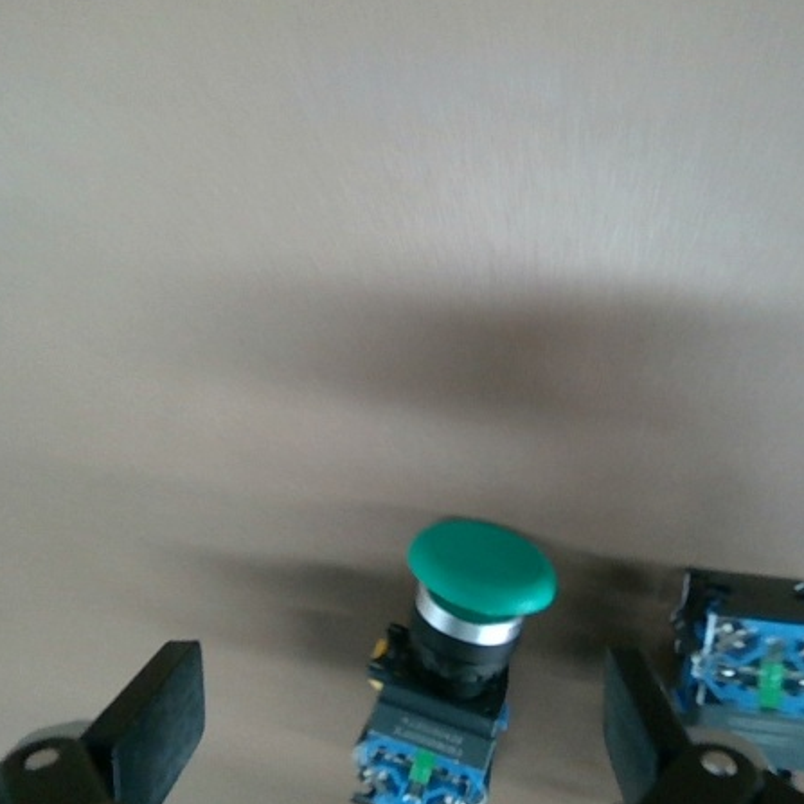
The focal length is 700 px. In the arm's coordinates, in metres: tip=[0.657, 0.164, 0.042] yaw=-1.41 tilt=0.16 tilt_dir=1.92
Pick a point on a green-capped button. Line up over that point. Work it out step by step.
Green-capped button: at (477, 569)
Spot straight below the gripper: (420, 640)
Error right in the picture ~ 0.014 m
Error up in the picture ~ 0.019 m
Picture right, in the arm's axes = (cos(yaw), sin(yaw)) = (cos(-1.41), sin(-1.41)) = (0.160, -0.987)
Picture up, in the arm's axes = (-sin(yaw), cos(yaw)) = (0.987, 0.160)
Move = error right * picture right + error up * picture up = 0.014 * (0.160, -0.987) + 0.019 * (0.987, 0.160) = (0.021, -0.011) m
New position = tip + move = (0.657, 0.164) + (0.021, -0.011) = (0.678, 0.153) m
Distance to move = sqrt(0.021**2 + (-0.011)**2) = 0.024 m
Lined up before the move (within 0.02 m)? 0.024 >= 0.02, so no
